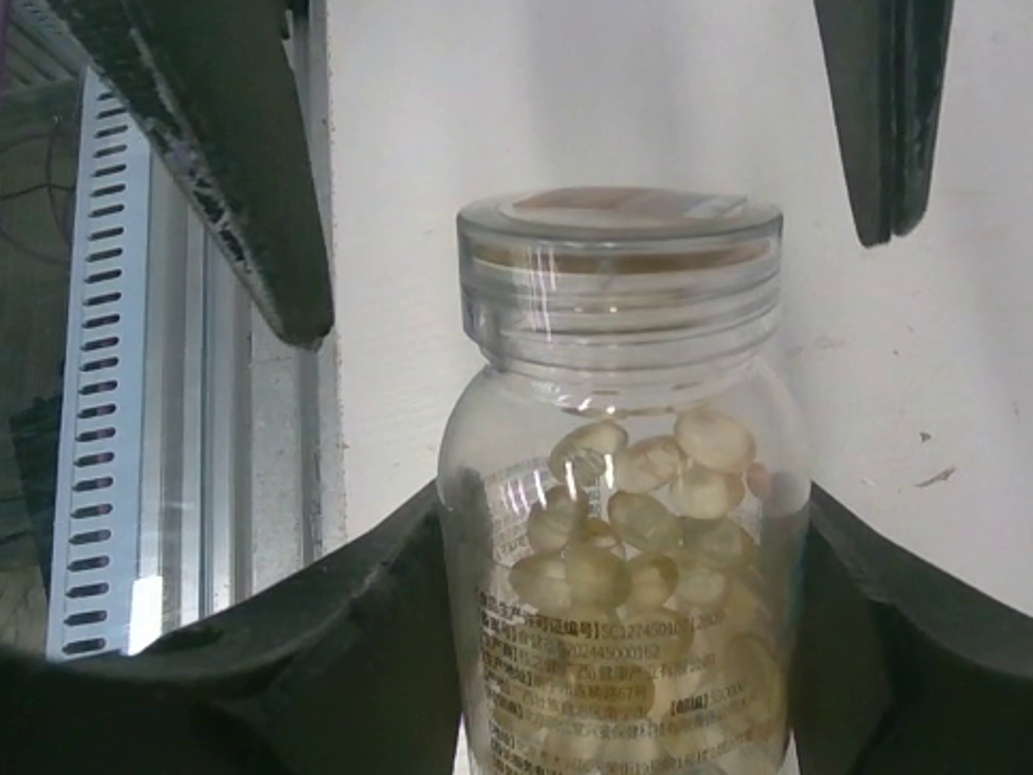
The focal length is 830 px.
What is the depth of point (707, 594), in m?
0.10
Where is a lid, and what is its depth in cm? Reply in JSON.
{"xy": [583, 276], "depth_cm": 8.8}
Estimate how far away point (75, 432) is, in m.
0.36
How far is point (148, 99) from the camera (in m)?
0.11
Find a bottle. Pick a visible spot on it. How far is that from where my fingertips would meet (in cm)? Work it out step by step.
Where the fingertips would meet: pixel (629, 487), depth ≈ 14.9 cm
Bottle: pixel (626, 483), depth ≈ 9.4 cm
Ahead = object depth - fingertip depth = 9.4 - 14.9 = -5.5 cm
Right of the fingertips ≈ 0.0 cm
Down from the fingertips ≈ -0.7 cm
Straight-line distance = √(ahead² + right² + down²) = √((-5.5)² + 0.0² + (-0.7)²) = 5.5 cm
